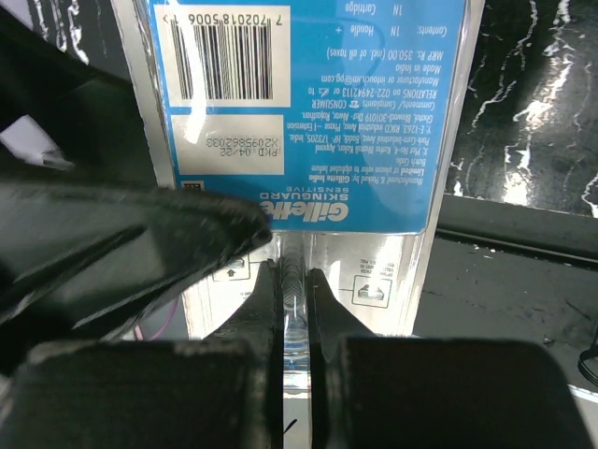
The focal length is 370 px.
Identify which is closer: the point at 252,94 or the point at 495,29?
the point at 252,94

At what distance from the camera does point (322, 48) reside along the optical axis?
0.094 m

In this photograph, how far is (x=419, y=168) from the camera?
0.108m

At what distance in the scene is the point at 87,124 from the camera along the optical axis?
151mm

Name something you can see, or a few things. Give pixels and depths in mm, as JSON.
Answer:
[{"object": "pack", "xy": [308, 112], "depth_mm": 101}]

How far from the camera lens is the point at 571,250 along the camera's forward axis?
310mm

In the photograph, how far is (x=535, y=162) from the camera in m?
0.292

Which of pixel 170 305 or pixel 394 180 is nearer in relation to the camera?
pixel 394 180

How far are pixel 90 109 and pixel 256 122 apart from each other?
89 millimetres

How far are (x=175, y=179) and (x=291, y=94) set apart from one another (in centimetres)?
4.6

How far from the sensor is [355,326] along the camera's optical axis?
0.086 meters

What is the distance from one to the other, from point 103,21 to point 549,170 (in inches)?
21.04

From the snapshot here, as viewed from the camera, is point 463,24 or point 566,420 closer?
point 566,420

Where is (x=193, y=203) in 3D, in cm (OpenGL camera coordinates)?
(-2.9, 0.7, -9.8)

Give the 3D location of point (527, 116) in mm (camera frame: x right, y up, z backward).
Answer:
(176, 88, -284)

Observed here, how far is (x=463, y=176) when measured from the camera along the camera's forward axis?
0.322m

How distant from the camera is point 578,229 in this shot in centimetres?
30.2

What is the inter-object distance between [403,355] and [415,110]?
3.31 inches
